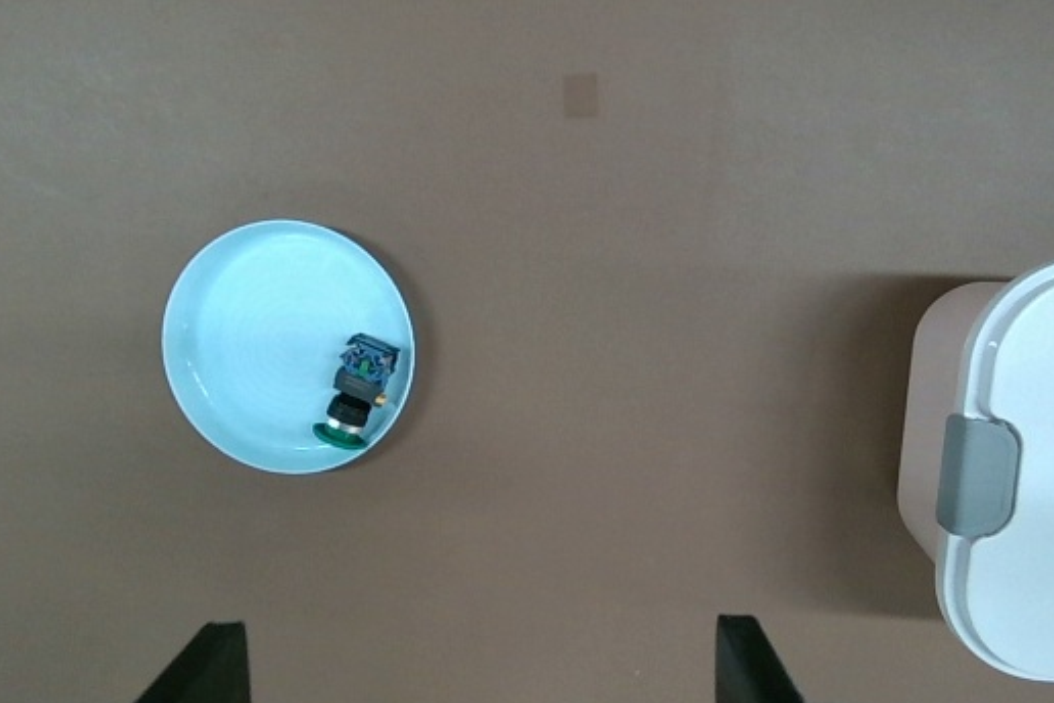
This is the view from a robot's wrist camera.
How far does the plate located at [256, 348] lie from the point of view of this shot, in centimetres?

Around 58.8 cm

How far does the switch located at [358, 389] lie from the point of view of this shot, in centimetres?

Around 55.9 cm

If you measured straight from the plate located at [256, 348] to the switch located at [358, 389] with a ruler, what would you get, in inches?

Around 3.6 in

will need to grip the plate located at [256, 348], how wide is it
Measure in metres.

Around 0.186 m

